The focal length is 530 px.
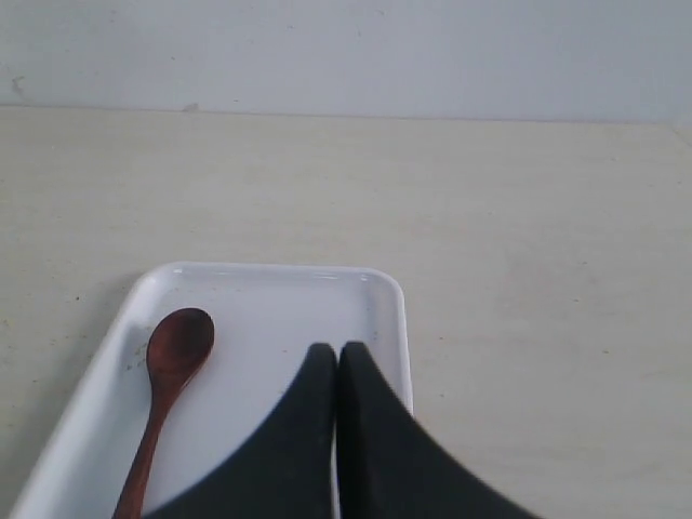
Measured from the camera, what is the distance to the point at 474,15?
622 mm

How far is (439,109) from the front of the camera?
700 millimetres

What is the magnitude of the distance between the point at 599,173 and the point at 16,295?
572mm

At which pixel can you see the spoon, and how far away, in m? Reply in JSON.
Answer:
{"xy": [168, 378], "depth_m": 0.331}

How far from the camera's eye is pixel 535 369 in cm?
35.8

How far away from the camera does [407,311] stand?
1.314 feet

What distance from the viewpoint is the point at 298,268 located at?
431 mm

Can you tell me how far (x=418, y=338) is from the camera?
37.8 centimetres

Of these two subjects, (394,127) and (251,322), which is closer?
(251,322)

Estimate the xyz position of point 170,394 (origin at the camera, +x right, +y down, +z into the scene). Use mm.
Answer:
(-105, 94, 323)

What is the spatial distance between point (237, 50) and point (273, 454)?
645 mm

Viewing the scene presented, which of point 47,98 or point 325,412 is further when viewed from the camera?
point 47,98

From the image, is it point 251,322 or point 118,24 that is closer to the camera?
point 251,322

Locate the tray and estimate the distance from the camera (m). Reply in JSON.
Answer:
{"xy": [271, 314], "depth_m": 0.396}

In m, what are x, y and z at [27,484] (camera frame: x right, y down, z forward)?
(-0.164, 0.128, 0.278)

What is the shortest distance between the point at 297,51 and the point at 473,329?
0.422 metres

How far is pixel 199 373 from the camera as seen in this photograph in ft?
1.142

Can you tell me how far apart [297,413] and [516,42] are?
0.652m

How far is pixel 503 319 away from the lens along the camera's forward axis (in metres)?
0.396
